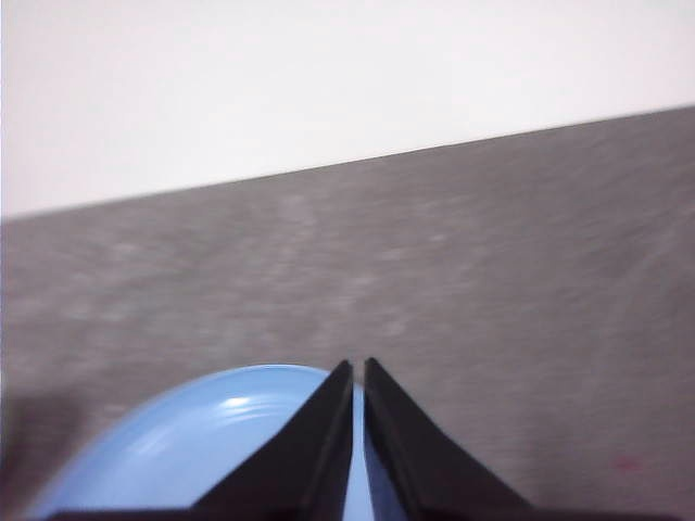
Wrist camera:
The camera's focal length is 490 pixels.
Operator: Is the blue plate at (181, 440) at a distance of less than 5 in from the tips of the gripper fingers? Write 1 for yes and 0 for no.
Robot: 0
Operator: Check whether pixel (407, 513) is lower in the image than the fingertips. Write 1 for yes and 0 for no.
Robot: 1
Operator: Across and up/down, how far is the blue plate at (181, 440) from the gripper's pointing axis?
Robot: 4.4 in left, then 5.9 in down
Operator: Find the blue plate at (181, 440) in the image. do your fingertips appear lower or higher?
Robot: higher
